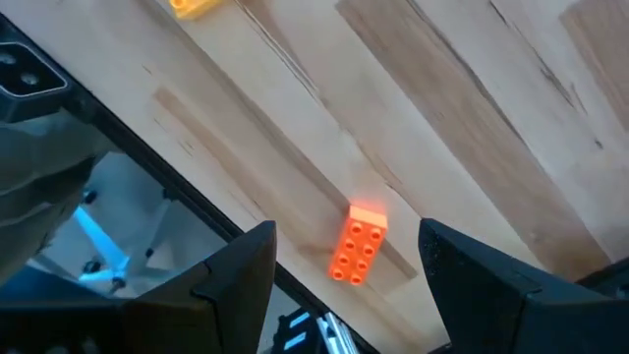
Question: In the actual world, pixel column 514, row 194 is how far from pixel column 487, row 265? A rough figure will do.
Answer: around 22 cm

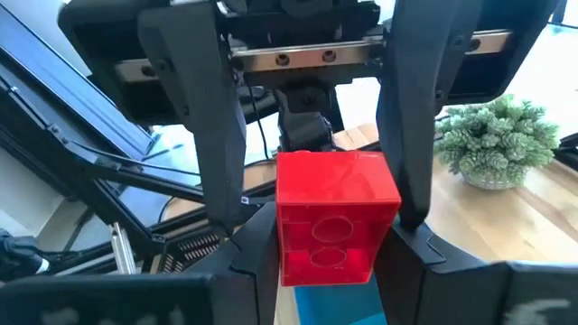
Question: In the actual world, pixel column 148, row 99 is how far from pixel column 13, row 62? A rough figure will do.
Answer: around 287 cm

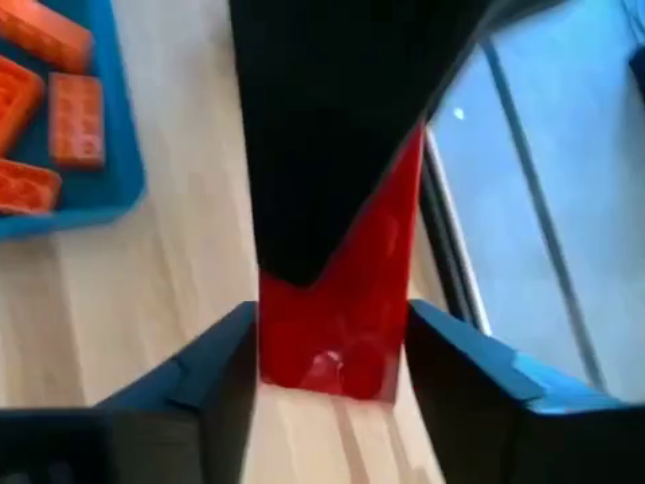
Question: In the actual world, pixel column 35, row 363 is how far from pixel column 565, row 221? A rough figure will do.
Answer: around 206 cm

